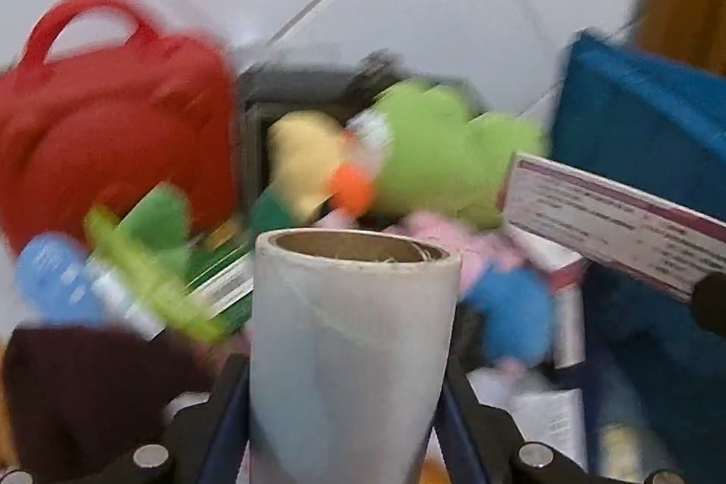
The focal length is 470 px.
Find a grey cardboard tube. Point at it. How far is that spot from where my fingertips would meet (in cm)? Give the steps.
Where the fingertips would meet: at (337, 371), depth ≈ 13.1 cm
Grey cardboard tube: at (350, 410), depth ≈ 9.2 cm
Ahead = object depth - fingertip depth = 9.2 - 13.1 = -3.9 cm
Right of the fingertips ≈ 0.3 cm
Down from the fingertips ≈ -0.2 cm
Straight-line distance = sqrt(ahead^2 + right^2 + down^2) = sqrt((-3.9)^2 + 0.3^2 + (-0.2)^2) = 3.9 cm
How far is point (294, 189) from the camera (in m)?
0.43
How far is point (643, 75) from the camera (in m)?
0.34
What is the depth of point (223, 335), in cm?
33.2
